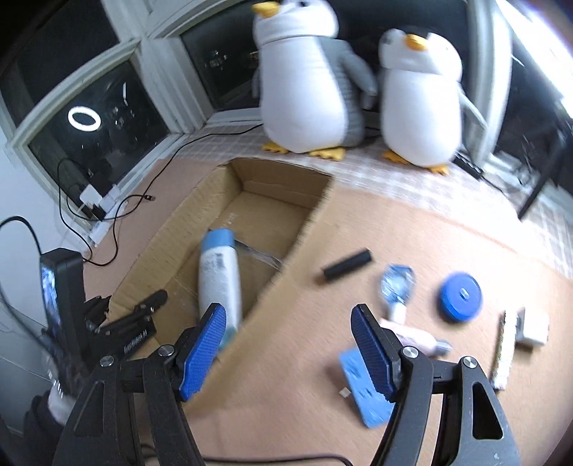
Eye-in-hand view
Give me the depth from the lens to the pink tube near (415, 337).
The depth is 15.2 cm.
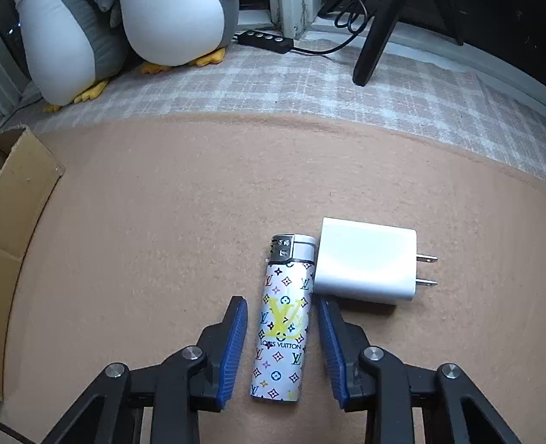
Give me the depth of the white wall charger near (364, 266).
The depth is 10.8 cm.
